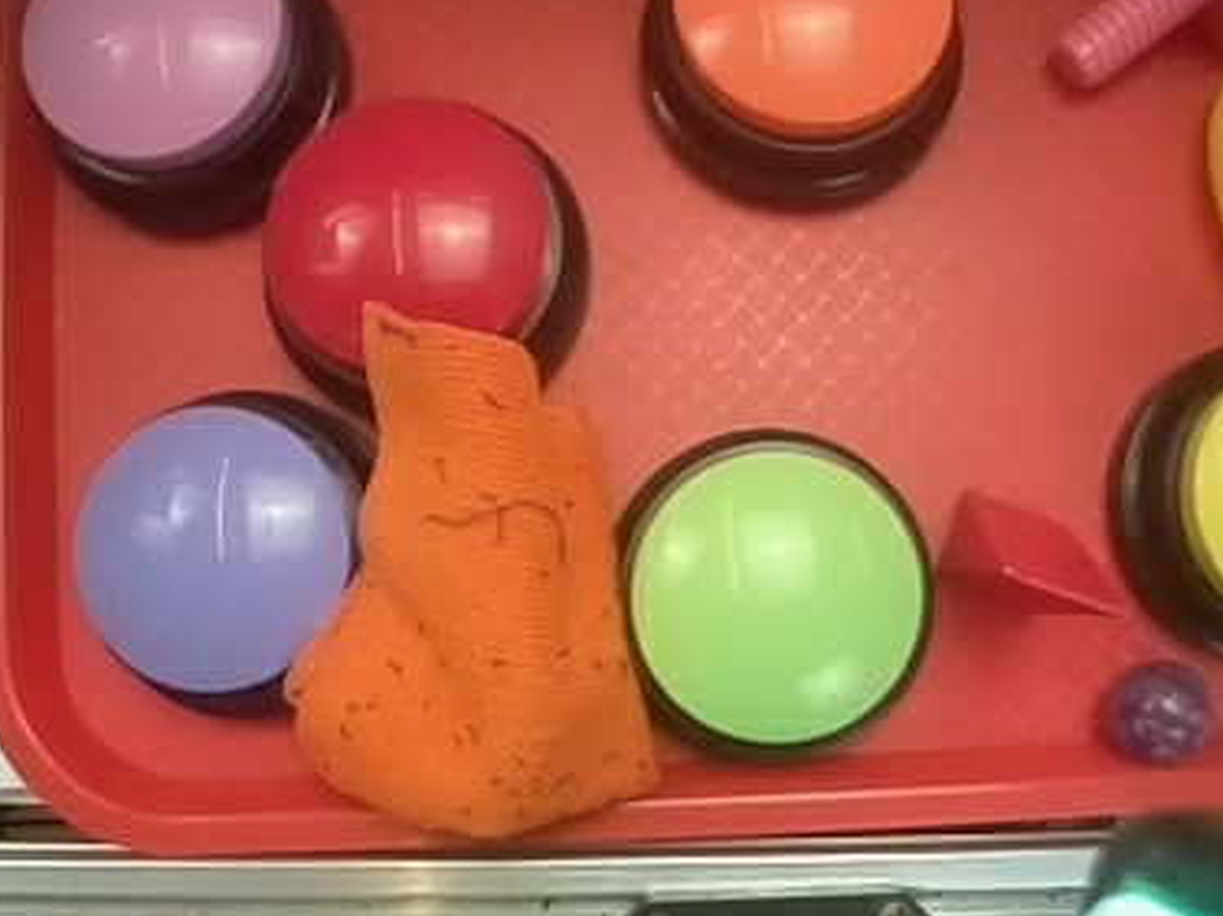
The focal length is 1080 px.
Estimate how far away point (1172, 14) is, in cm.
28.9
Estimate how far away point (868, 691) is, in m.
0.259
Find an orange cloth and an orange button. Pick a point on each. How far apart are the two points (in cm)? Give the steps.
Orange cloth: pixel (472, 593), depth ~ 23.5 cm
Orange button: pixel (809, 11), depth ~ 26.2 cm
Gap across the image ~ 16.4 cm
Depth gap = 26.2 - 23.5 = 2.7 cm
Distance = sqrt(gap across the image**2 + depth gap**2) = sqrt(16.4**2 + 2.7**2) = 16.6 cm
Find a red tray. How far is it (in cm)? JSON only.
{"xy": [992, 260], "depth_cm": 29.8}
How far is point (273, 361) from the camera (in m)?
0.288
